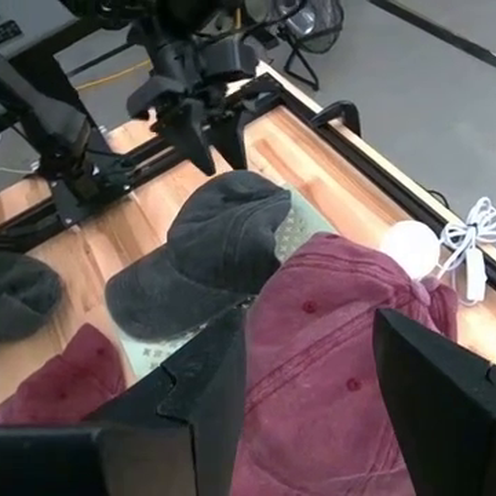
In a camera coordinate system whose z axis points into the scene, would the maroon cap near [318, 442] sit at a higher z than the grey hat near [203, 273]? No
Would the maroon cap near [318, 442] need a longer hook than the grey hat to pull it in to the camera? No
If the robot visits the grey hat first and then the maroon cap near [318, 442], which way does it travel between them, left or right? Right
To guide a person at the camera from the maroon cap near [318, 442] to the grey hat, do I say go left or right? Left
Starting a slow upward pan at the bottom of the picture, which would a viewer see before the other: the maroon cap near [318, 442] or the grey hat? The maroon cap
